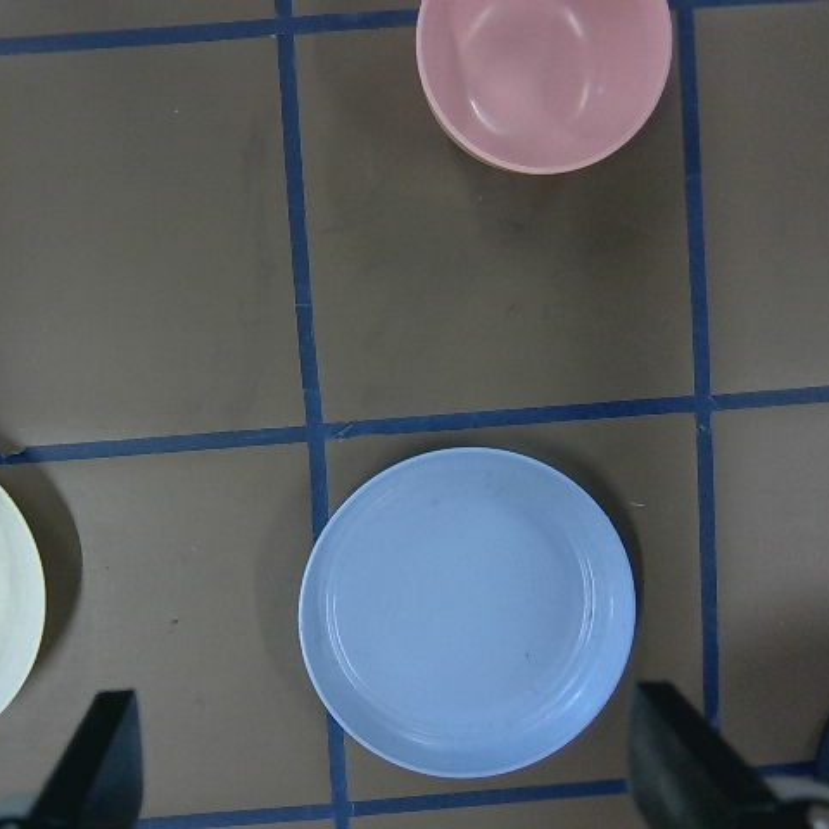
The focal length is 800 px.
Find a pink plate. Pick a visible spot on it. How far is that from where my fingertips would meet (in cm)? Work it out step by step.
Where the fingertips would meet: pixel (378, 703), depth ~ 16.0 cm
Pink plate: pixel (536, 85), depth ~ 46.8 cm
Forward = object depth - fingertip depth = 46.8 - 16.0 = 30.8 cm
Right of the fingertips ~ 11.4 cm
Down from the fingertips ~ -25.0 cm
Total distance = sqrt(forward**2 + right**2 + down**2) = sqrt(30.8**2 + 11.4**2 + (-25.0)**2) = 41.3 cm
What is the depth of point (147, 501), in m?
0.490
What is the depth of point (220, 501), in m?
0.491
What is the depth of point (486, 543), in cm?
49.3
